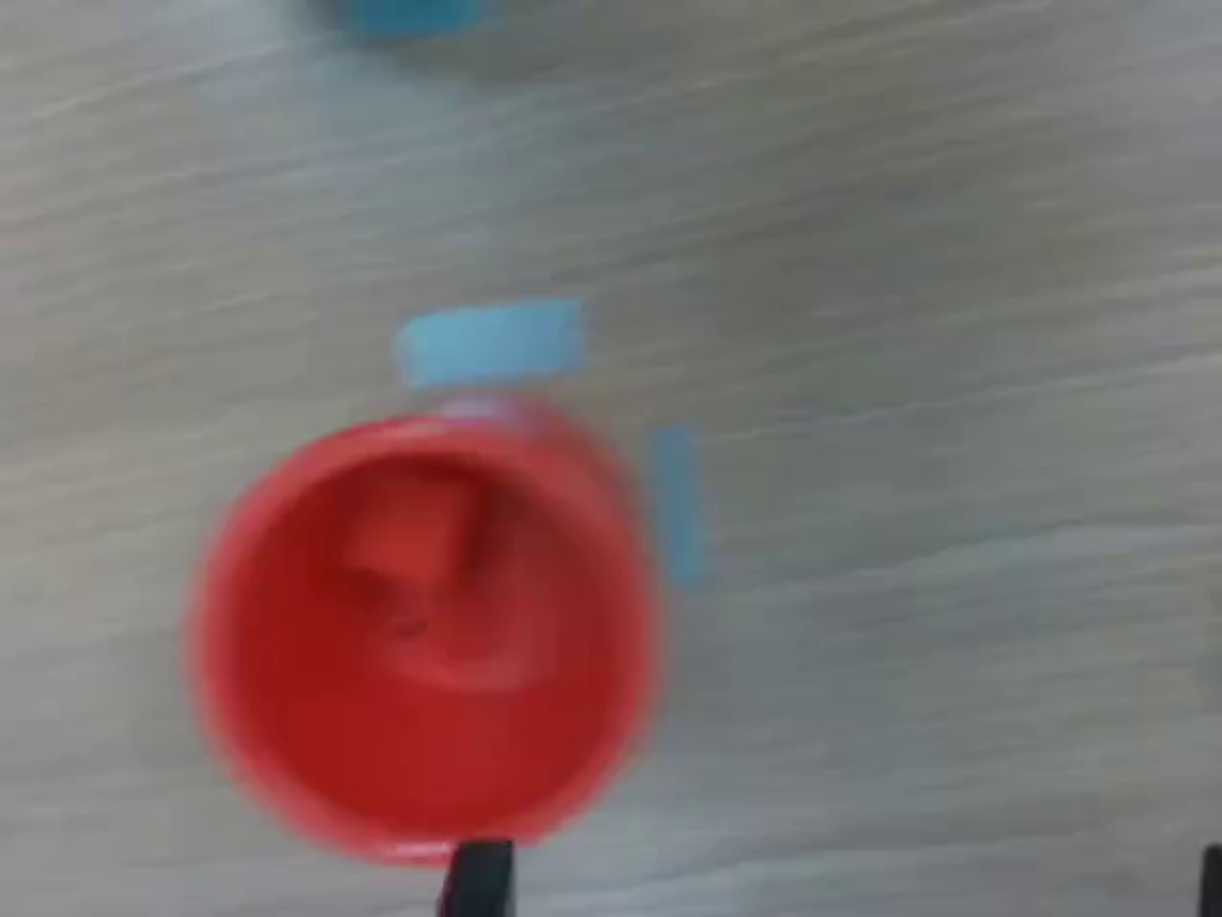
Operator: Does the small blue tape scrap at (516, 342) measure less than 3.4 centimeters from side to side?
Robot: Yes.
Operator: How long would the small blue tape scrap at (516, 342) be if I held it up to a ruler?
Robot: 4.8 centimeters.
